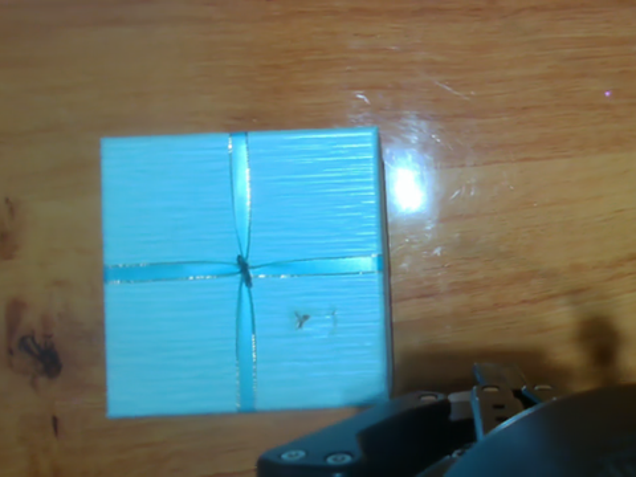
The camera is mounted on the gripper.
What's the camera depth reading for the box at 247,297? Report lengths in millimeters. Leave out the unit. 320
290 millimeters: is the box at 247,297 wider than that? No.
